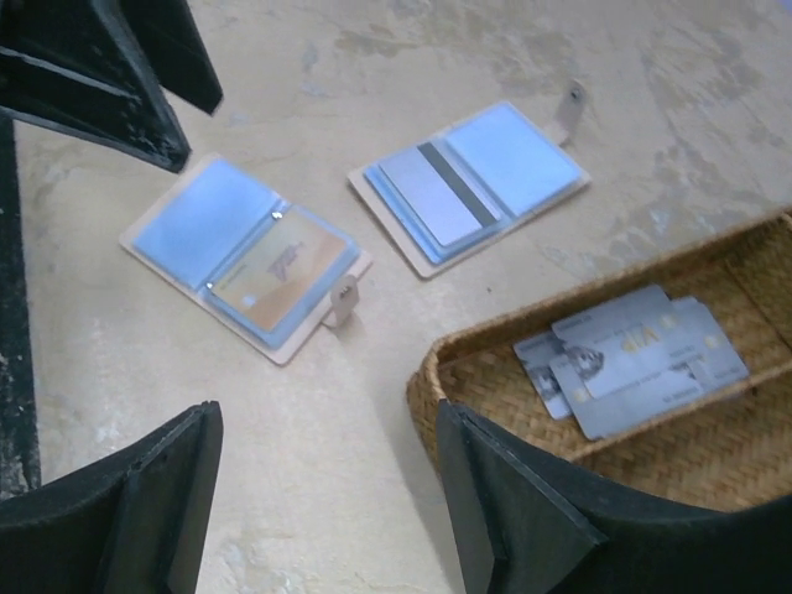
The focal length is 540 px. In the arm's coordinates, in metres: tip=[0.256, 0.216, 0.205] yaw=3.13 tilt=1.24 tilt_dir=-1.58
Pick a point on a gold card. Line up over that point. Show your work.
Gold card: pixel (295, 253)
Spot straight below the gripper: (333, 524)
Error right in the image ≈ -0.026 m
Error up in the image ≈ 0.177 m
Image right, in the arm's axes = (cos(yaw), sin(yaw)) = (cos(3.13), sin(3.13)) = (-1.000, 0.012)
Image up, in the arm's axes = (-sin(yaw), cos(yaw)) = (-0.012, -1.000)
Move = error right × image right + error up × image up = -0.026 × (-1.000, 0.012) + 0.177 × (-0.012, -1.000) = (0.024, -0.177) m
New position = tip + move = (0.256, 0.216) + (0.024, -0.177) = (0.280, 0.039) m
Distance to move = √(0.024² + (-0.177)²) = 0.179 m
Already lined up (within 0.02 m)? 0.179 ≥ 0.02, so no
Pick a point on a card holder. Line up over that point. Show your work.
Card holder: pixel (259, 260)
Spot straight below the gripper: (333, 524)
Error right in the image ≈ -0.051 m
Error up in the image ≈ 0.172 m
Image right, in the arm's axes = (cos(yaw), sin(yaw)) = (cos(3.13), sin(3.13)) = (-1.000, 0.012)
Image up, in the arm's axes = (-sin(yaw), cos(yaw)) = (-0.012, -1.000)
Move = error right × image right + error up × image up = -0.051 × (-1.000, 0.012) + 0.172 × (-0.012, -1.000) = (0.049, -0.173) m
New position = tip + move = (0.256, 0.216) + (0.049, -0.173) = (0.305, 0.043) m
Distance to move = √(0.049² + (-0.173)²) = 0.180 m
Already lined up (within 0.02 m)? 0.180 ≥ 0.02, so no
